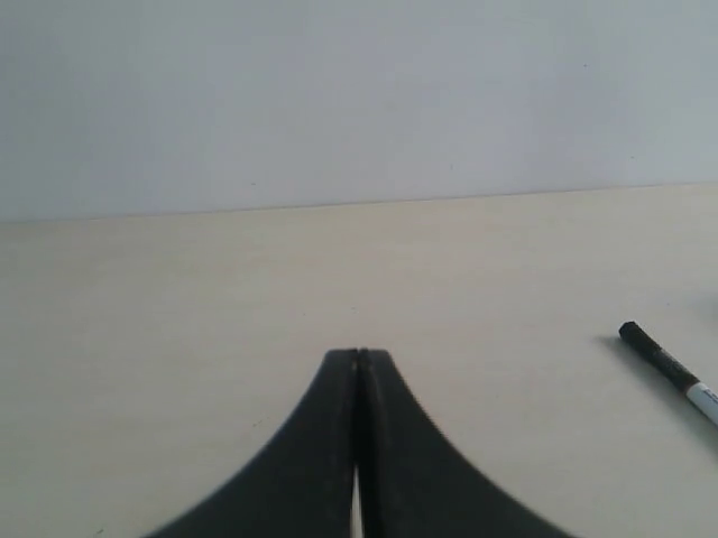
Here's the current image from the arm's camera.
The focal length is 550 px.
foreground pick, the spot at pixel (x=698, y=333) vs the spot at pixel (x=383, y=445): spot at pixel (x=383, y=445)
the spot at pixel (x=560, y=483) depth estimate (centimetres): 34.1
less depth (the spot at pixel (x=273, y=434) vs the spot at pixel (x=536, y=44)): spot at pixel (x=273, y=434)
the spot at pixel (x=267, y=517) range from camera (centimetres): 6.1
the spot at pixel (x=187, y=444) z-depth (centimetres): 36.9
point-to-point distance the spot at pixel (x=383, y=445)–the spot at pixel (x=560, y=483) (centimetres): 31.0
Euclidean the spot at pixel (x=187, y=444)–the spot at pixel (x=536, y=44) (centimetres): 54.0
